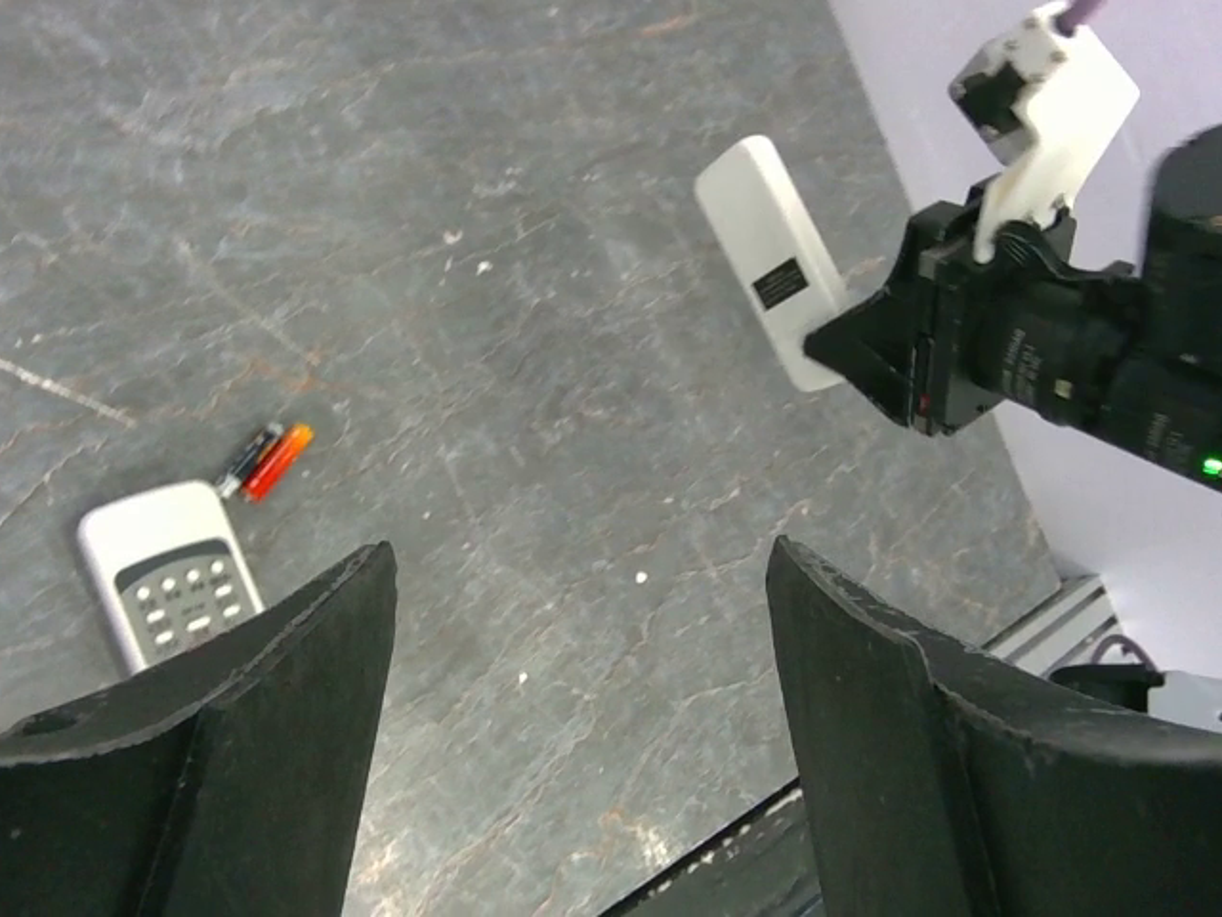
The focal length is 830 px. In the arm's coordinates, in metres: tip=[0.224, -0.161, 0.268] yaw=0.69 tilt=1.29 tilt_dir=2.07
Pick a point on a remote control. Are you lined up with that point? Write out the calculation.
Remote control: at (157, 539)
Where the gripper would land if lowered vertically: (262, 686)
Offset right in the picture ≈ -0.052 m
Offset up in the picture ≈ 0.053 m
Picture right, in the arm's axes = (cos(yaw), sin(yaw)) = (cos(0.69), sin(0.69)) = (0.771, 0.637)
Picture up, in the arm's axes = (-sin(yaw), cos(yaw)) = (-0.637, 0.771)
Move = offset right · picture right + offset up · picture up = -0.052 · (0.771, 0.637) + 0.053 · (-0.637, 0.771) = (-0.074, 0.008) m
New position = tip + move = (0.224, -0.161) + (-0.074, 0.008) = (0.150, -0.153) m
Distance to move = √((-0.074)² + 0.008²) = 0.074 m
Lined up (within 0.02 m)? 0.074 ≥ 0.02, so no
